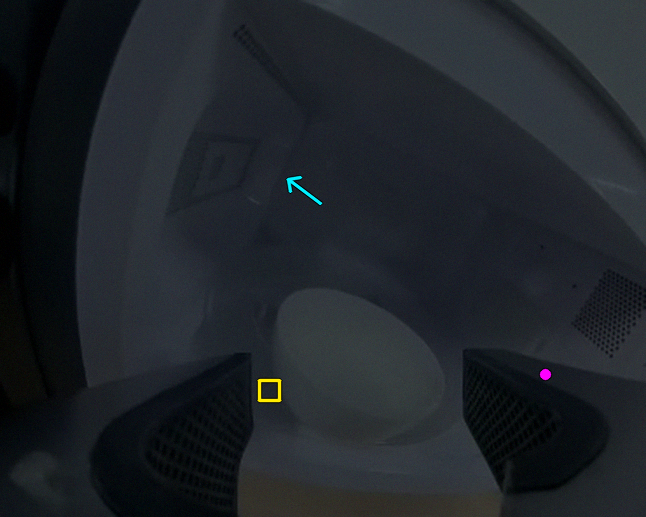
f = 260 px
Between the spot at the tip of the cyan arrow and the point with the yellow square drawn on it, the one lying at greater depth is the spot at the tip of the cyan arrow.
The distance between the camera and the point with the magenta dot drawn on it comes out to 0.055 m.
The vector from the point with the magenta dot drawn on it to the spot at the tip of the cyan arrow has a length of 0.311 m.
